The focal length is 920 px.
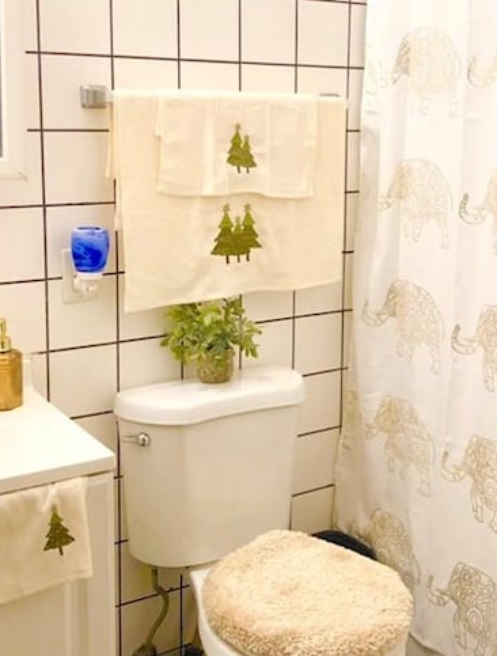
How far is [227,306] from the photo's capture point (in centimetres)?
211

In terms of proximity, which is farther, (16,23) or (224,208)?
(224,208)

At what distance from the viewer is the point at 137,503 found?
6.66 feet

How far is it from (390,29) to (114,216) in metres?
0.78

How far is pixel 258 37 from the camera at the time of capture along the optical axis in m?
2.08

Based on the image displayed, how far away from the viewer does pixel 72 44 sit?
1.88 meters

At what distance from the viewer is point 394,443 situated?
2242mm

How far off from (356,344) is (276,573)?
0.69 m

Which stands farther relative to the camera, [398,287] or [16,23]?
[398,287]

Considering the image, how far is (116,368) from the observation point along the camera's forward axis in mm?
2073

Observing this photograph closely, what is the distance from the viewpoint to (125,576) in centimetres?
218

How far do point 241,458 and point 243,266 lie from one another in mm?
428

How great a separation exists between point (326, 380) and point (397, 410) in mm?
231

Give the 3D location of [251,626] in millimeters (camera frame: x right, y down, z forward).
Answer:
(8, 528, 1686)

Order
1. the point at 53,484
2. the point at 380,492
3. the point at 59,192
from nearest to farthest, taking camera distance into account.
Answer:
the point at 53,484 < the point at 59,192 < the point at 380,492

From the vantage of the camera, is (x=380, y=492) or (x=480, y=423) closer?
(x=480, y=423)

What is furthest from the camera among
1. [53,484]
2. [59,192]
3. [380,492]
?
[380,492]

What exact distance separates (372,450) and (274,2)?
1.11 m

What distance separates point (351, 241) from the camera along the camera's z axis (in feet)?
7.65

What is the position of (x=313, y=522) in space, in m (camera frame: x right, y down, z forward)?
(0.17, 0.51, 2.46)

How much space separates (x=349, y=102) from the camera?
7.39 feet

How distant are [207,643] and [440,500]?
0.62 m

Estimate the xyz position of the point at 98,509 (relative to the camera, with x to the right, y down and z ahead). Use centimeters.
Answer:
(-26, 32, 167)
